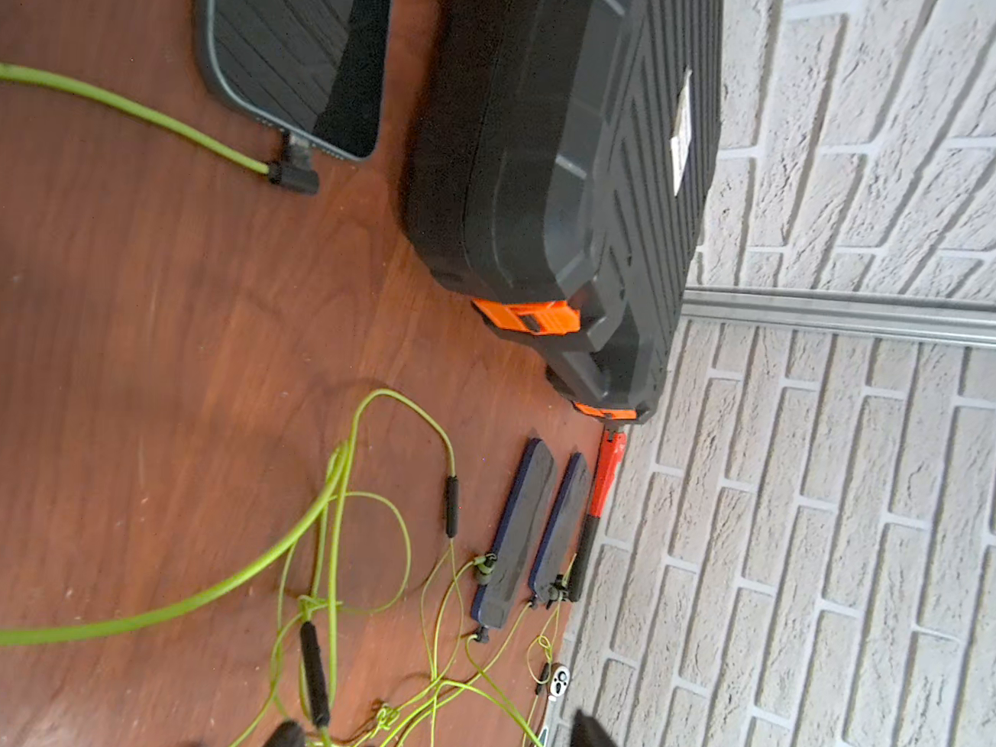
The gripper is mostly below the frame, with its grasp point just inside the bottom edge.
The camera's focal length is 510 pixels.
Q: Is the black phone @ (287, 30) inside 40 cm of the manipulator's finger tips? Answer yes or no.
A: Yes.
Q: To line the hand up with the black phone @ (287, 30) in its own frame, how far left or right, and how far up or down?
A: 4.7 cm to the left, then 12.2 cm up.
